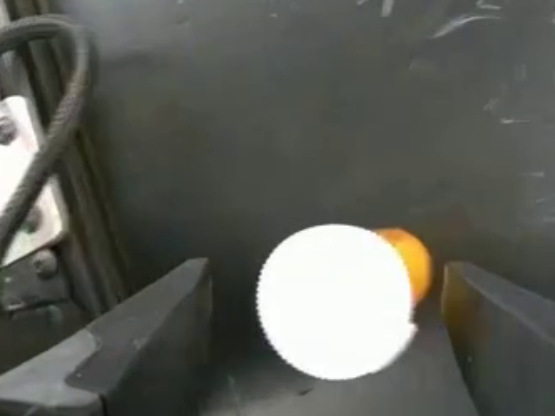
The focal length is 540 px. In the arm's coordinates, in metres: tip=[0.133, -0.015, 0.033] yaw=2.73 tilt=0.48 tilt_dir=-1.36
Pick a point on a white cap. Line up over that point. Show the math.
White cap: at (335, 303)
Where the gripper would land: (330, 283)
Gap right in the picture ≈ 0.002 m
Gap up in the picture ≈ -0.004 m
Picture right, in the arm's axes = (cos(yaw), sin(yaw)) = (cos(2.73), sin(2.73)) = (-0.916, 0.400)
Picture up, in the arm's axes = (-sin(yaw), cos(yaw)) = (-0.400, -0.916)
Move = gap right × picture right + gap up × picture up = 0.002 × (-0.916, 0.400) + (-0.004) × (-0.400, -0.916) = (0.000, 0.004) m
Target = tip + move = (0.133, -0.015) + (0.000, 0.004) = (0.133, -0.011) m
Distance to move = √(0.000² + 0.004²) = 0.004 m
Lined up already (within 0.02 m)? 0.004 < 0.02, so yes
